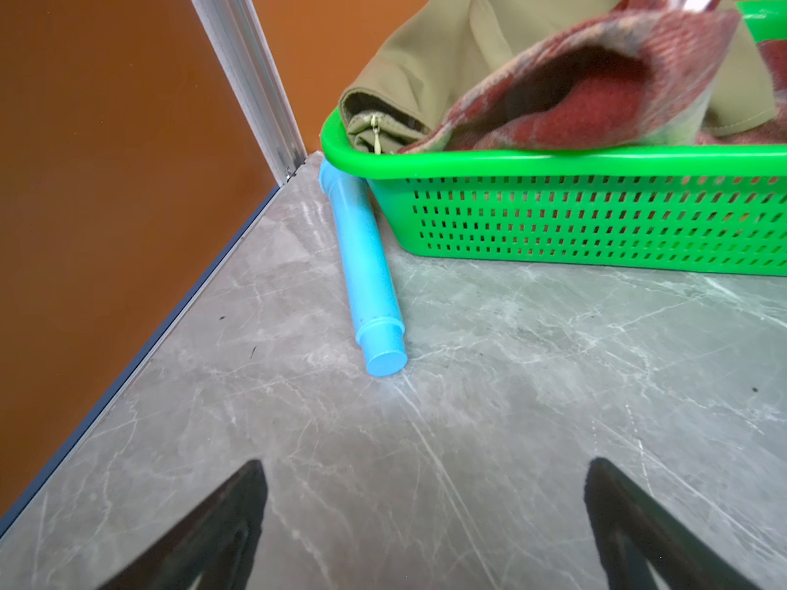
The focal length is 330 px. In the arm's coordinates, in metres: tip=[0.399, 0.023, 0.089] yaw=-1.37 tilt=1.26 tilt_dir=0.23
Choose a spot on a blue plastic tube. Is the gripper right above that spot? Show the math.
Blue plastic tube: at (366, 255)
Going straight down, the gripper lands at: (443, 541)
Error right in the image ≈ -0.044 m
Error up in the image ≈ 0.149 m
Image right, in the arm's axes = (cos(yaw), sin(yaw)) = (cos(-1.37), sin(-1.37)) = (0.199, -0.980)
Image up, in the arm's axes = (-sin(yaw), cos(yaw)) = (0.980, 0.199)
Move = error right × image right + error up × image up = -0.044 × (0.199, -0.980) + 0.149 × (0.980, 0.199) = (0.137, 0.073) m
New position = tip + move = (0.399, 0.023) + (0.137, 0.073) = (0.536, 0.096) m
Length of the move = √(0.137² + 0.073²) = 0.155 m
Lined up (within 0.02 m)? 0.155 ≥ 0.02, so no
